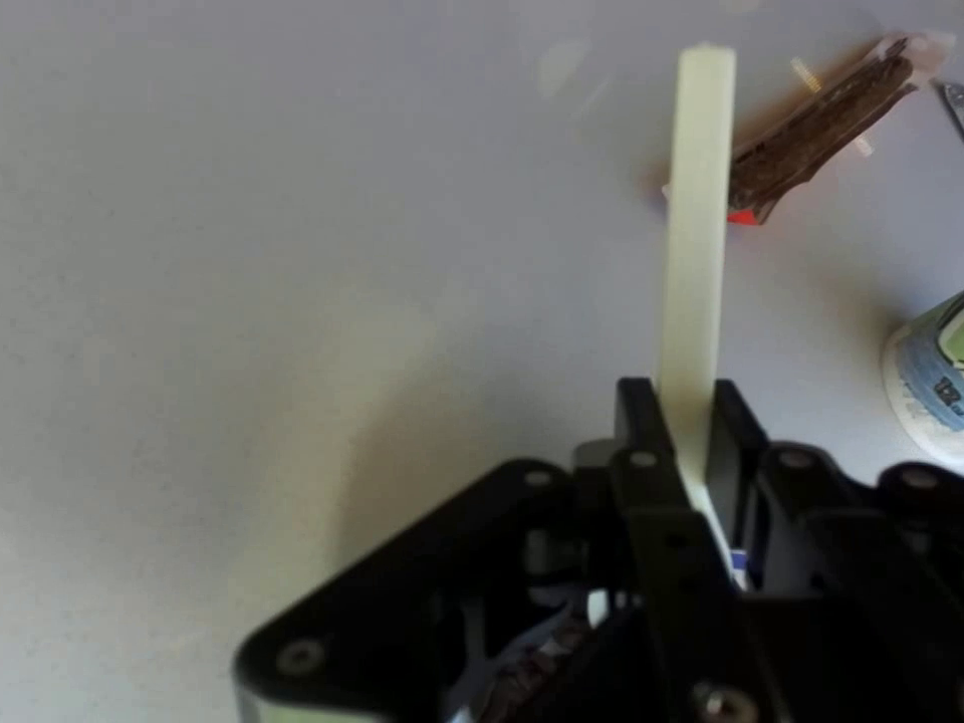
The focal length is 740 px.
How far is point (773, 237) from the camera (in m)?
0.288
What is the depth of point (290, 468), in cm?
17.0
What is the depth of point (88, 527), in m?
0.147
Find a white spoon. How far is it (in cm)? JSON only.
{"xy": [700, 191], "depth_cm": 14.8}
